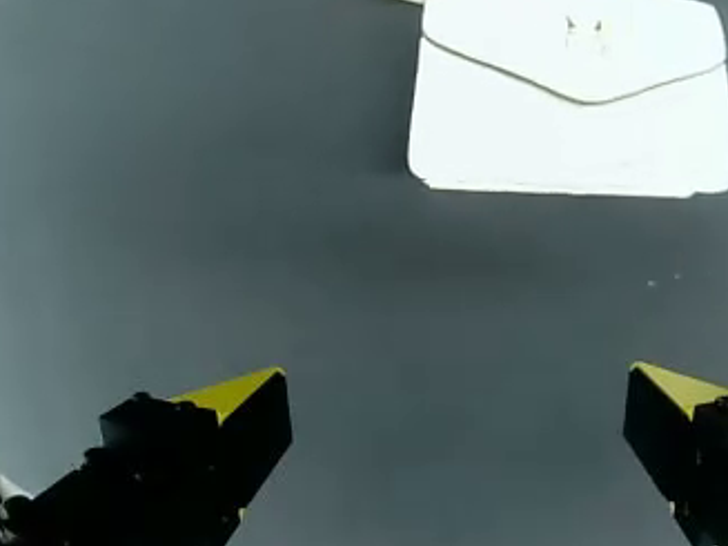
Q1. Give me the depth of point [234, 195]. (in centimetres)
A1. 35.3 cm.

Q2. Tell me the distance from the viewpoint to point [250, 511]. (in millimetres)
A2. 403 mm.

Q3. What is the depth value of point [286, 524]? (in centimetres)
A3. 39.5 cm.

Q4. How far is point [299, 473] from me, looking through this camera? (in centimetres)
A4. 37.9 cm.

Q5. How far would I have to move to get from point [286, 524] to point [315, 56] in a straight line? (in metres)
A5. 0.402 m.

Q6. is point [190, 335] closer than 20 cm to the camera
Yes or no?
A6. No.

